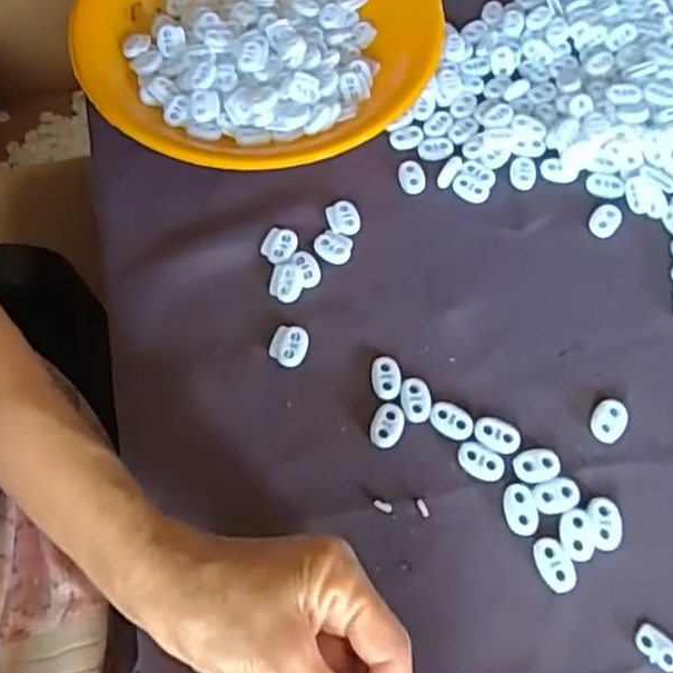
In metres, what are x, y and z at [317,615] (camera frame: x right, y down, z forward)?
(-0.009, 0.103, 0.299)

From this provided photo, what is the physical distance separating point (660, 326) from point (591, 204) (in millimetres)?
82

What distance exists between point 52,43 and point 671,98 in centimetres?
89.6

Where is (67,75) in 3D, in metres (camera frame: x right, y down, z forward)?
(-0.438, -0.425, 1.073)

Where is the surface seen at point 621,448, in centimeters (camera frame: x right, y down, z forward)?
(14.4, 5.2, 39.8)

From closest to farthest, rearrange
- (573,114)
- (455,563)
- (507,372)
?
(455,563), (507,372), (573,114)

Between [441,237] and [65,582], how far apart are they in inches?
10.67

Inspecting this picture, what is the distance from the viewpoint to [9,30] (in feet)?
3.184

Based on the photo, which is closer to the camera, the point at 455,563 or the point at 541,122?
the point at 455,563

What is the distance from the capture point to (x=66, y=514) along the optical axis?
0.297 meters

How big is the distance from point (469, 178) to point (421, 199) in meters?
0.034

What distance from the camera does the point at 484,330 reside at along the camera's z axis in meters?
0.416

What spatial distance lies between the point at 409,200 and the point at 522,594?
219 millimetres

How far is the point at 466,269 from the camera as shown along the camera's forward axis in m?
0.430

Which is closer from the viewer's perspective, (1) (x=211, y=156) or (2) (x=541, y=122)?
(1) (x=211, y=156)

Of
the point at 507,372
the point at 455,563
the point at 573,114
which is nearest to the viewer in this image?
the point at 455,563

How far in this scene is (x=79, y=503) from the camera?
29.6 cm

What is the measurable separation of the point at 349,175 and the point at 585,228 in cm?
14.6

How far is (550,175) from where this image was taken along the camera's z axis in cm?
45.6

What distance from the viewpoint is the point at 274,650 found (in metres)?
0.282

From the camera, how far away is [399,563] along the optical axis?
37.0cm

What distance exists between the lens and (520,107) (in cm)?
46.7

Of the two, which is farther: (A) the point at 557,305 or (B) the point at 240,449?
(A) the point at 557,305
